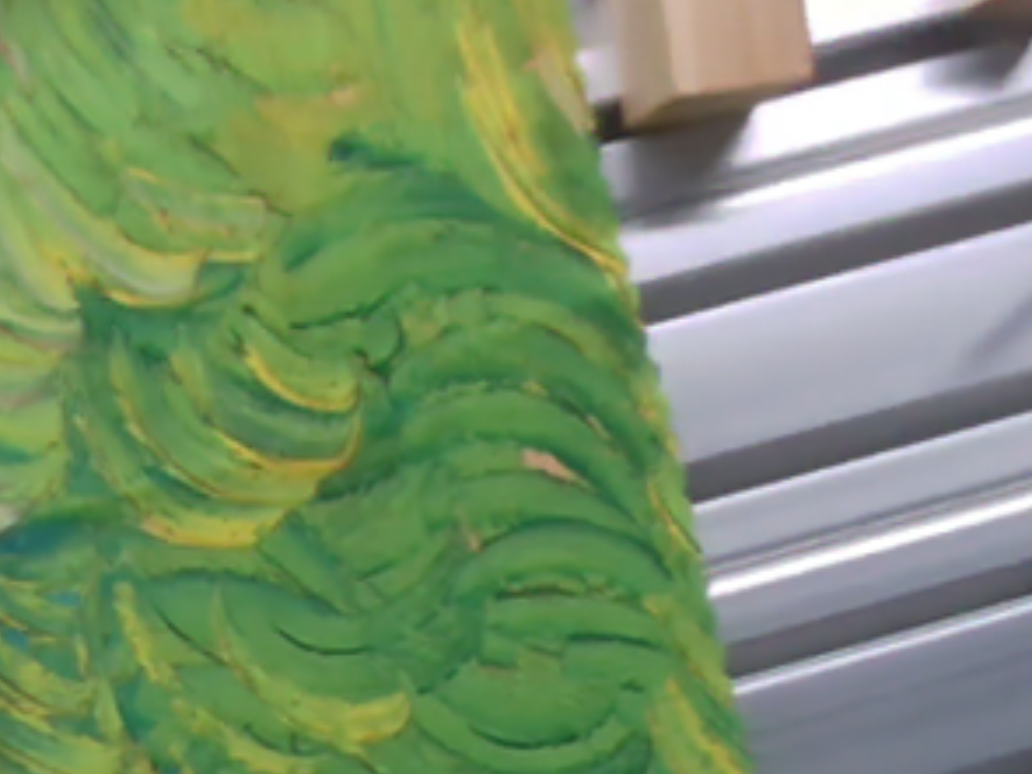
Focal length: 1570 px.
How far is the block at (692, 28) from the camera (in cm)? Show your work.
Physical size ≈ 3.7 cm
Edge pixels: (617, 42), (803, 8)
Size in pixels = √((803 - 617)² + (42 - 8)²) = 189 px
Distance from the camera = focal length × physical size / size in pixels = 1570 × 3.7 / 189 = 30.7 cm
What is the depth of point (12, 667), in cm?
32.8
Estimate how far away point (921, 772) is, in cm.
34.9
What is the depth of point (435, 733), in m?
0.336
